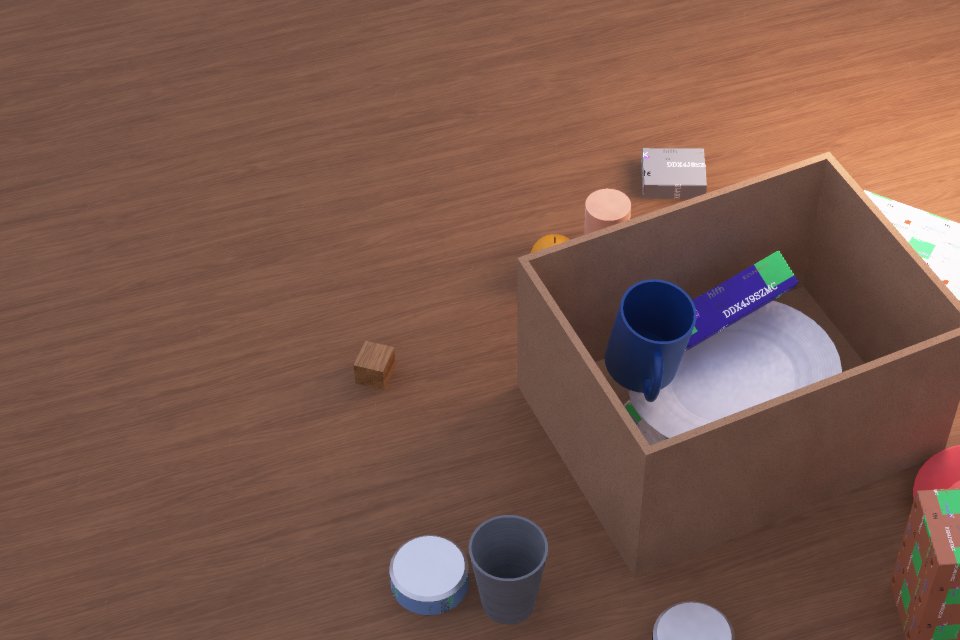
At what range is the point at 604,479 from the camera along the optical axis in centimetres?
187.1

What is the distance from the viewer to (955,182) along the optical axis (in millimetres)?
2287

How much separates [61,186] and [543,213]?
0.644 m

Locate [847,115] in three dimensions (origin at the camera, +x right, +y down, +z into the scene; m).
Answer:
(0.504, -0.281, 2.378)

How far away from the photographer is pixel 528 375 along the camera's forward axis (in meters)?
2.011

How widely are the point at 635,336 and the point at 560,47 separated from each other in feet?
2.524

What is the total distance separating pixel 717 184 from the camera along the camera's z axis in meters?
2.292

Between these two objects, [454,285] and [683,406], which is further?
[454,285]

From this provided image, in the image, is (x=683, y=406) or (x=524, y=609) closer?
(x=524, y=609)

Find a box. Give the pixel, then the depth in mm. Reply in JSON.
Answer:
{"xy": [741, 296], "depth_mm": 1966}

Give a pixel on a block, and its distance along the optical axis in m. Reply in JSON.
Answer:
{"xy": [374, 365], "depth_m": 2.048}

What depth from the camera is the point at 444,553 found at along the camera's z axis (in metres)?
1.868

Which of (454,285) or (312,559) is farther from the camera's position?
(454,285)

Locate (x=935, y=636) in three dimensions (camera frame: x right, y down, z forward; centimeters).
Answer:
(47.1, 32.7, 179.2)

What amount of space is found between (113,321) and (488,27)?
2.404ft

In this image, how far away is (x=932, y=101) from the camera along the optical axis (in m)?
2.394

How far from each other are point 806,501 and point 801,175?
37.7cm

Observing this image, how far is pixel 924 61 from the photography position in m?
2.451

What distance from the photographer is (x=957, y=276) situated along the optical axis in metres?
2.144
